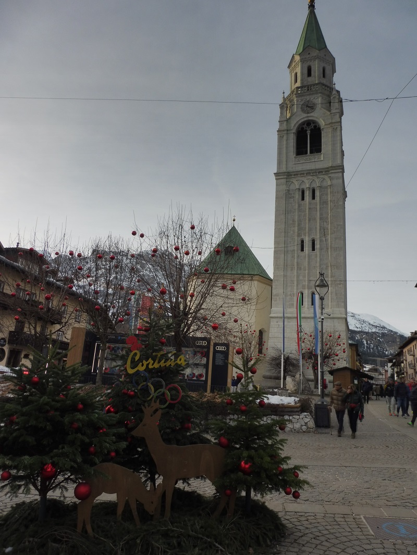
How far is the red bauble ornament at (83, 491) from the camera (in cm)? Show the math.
Endpoints: (82, 482), (82, 501)
Physical size: about 19.3 cm
Size in the image = 501 - 482 = 19 px
Focal length: about 400 px
Depth = focal length * physical size / size in the image = 400 * 19.3 / 19 = 406.3 cm
